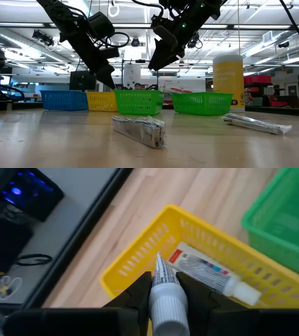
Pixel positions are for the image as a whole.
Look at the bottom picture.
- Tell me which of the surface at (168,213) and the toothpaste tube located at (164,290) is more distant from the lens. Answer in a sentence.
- For the surface at (168,213) versus the toothpaste tube located at (164,290), the deeper object is the surface at (168,213).
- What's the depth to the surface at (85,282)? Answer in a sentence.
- Measured from the camera, the surface at (85,282) is 23.8 centimetres away.
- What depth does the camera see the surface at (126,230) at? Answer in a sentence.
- The estimated depth of the surface at (126,230) from the camera is 24.6 centimetres.
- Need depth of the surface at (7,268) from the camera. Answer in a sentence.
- The camera sees the surface at (7,268) at a depth of 172.9 centimetres.
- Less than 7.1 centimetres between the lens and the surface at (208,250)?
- no
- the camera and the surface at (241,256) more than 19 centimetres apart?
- no
